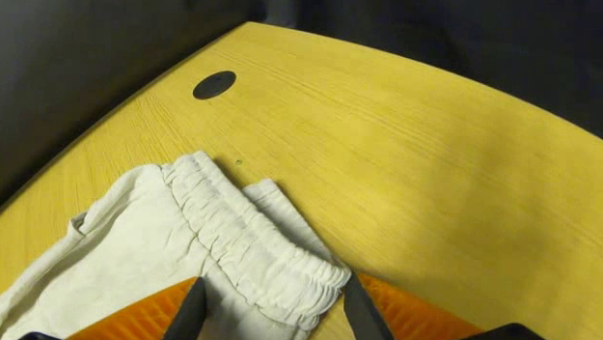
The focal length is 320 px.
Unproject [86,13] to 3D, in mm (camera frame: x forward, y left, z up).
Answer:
(273, 269, 225)

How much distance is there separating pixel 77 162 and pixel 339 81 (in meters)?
0.330

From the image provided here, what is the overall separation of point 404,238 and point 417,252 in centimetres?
1.2

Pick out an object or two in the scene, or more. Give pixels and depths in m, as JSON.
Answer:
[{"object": "counter", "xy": [468, 153], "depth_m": 0.191}, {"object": "gathered elastic waist", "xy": [247, 241], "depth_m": 0.161}]

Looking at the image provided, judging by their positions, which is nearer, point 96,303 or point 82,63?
point 96,303

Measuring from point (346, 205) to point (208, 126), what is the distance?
0.557 feet

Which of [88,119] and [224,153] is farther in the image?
[88,119]

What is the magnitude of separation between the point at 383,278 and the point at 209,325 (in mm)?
94

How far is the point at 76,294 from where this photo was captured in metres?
0.162

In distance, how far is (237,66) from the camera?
1.190ft

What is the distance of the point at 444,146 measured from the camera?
0.660 feet

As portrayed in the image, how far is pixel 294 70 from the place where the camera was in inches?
12.63

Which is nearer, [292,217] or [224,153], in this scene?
[292,217]

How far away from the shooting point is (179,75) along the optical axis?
1.291 feet

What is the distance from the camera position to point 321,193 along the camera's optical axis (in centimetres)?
19.9

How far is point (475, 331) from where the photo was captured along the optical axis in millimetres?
83

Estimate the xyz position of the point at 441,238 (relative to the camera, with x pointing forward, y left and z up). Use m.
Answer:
(0.157, -0.079, -0.044)

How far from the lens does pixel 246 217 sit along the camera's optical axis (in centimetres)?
17.2
